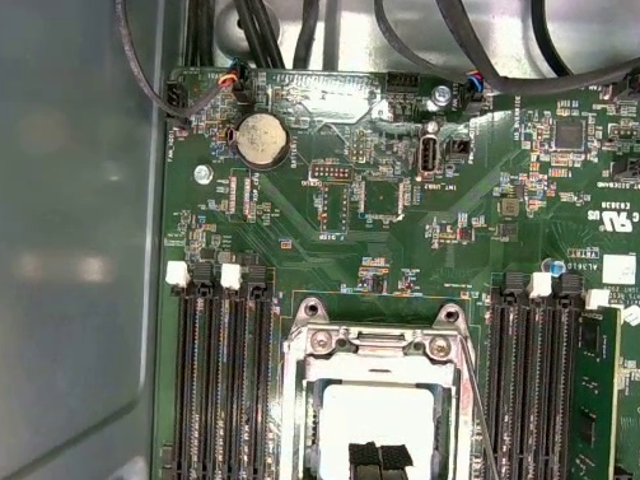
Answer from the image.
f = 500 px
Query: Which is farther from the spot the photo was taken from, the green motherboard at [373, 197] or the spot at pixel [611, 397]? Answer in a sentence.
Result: The farther one is the green motherboard at [373, 197].
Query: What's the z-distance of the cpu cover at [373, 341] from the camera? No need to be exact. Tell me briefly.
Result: Roughly 19 cm.
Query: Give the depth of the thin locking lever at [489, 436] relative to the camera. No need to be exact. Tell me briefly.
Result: Close to 19 cm.
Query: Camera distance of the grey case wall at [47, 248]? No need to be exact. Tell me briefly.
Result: Looks like 14 cm.
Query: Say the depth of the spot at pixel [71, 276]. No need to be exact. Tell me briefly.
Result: Somewhere near 15 cm.
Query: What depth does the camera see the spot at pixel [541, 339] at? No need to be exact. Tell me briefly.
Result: 19 cm, roughly.
